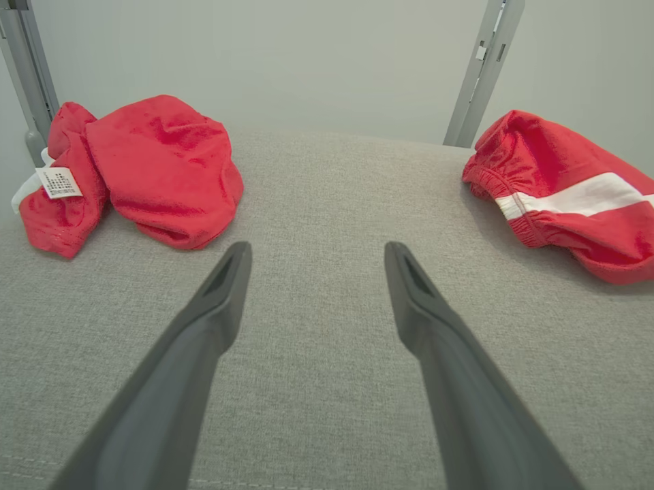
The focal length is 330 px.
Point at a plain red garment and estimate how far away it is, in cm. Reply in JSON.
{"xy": [160, 145], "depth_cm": 30.8}
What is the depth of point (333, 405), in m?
0.193
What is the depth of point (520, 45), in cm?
70.2
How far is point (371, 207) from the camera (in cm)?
33.0
